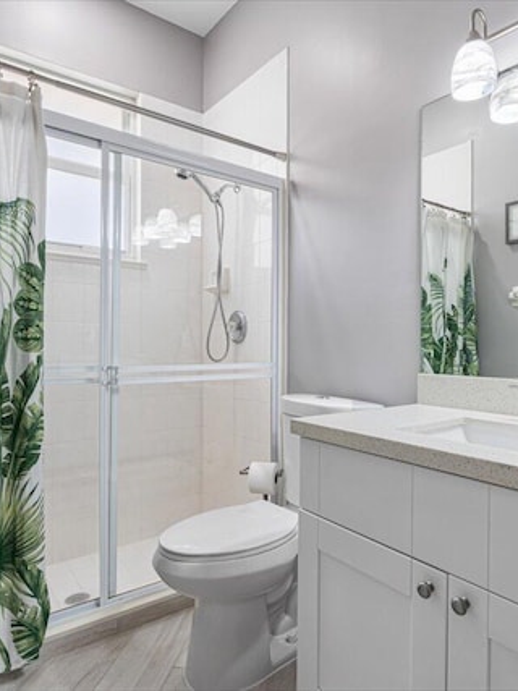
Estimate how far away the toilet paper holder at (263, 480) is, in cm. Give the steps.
Edge pixels: (238, 473), (283, 473)
Real size ≈ 19.0 cm
Size in pixels = 283 - 238 = 45 px
Focal length ≈ 480 px
Depth = focal length × real size / size in pixels = 480 × 19.0 / 45 = 202.7 cm
